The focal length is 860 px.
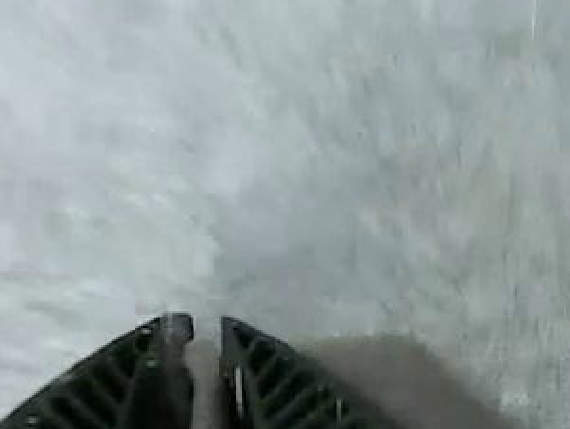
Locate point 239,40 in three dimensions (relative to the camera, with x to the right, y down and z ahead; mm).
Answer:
(-11, -40, 201)

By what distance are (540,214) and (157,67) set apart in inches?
3.76

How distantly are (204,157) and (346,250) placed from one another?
0.039 metres

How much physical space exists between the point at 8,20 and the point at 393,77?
0.090 m

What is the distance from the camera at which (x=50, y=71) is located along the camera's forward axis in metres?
0.198

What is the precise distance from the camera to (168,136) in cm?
20.0

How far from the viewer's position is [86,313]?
0.655 ft

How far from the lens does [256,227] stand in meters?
0.202

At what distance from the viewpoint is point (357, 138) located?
0.203 m

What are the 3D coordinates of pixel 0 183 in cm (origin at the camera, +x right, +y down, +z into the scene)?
(-6.6, -0.7, 19.8)

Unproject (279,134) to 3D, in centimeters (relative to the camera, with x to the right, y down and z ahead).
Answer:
(-0.1, -1.9, 20.2)

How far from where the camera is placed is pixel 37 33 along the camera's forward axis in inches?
7.77

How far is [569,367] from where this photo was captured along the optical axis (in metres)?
0.207

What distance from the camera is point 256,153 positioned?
0.661ft

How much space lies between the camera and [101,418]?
11.0cm

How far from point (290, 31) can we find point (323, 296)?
6.2cm

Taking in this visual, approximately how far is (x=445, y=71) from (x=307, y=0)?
3.6cm

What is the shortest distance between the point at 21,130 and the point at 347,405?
0.119 metres
